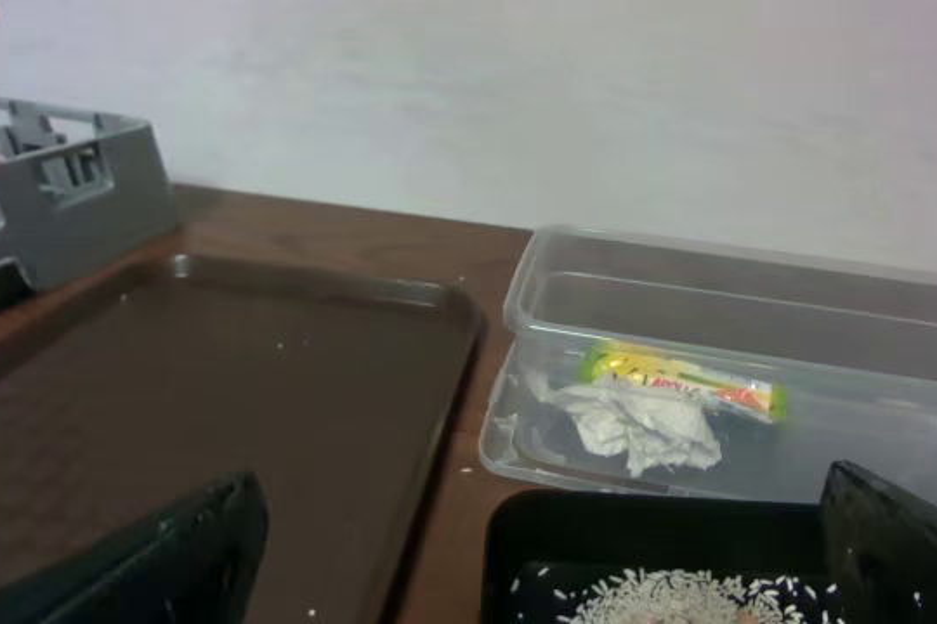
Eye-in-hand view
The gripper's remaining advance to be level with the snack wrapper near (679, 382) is 22.4 cm.
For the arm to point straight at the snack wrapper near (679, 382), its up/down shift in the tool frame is 11.2 cm down.
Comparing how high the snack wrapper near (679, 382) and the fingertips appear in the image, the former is higher.
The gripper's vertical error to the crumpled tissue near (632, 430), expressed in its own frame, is 11.7 cm down.
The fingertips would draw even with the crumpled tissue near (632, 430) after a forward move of 18.1 cm.
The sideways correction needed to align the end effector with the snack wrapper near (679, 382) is 8.9 cm right.
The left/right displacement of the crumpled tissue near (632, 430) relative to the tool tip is 5.4 cm right.
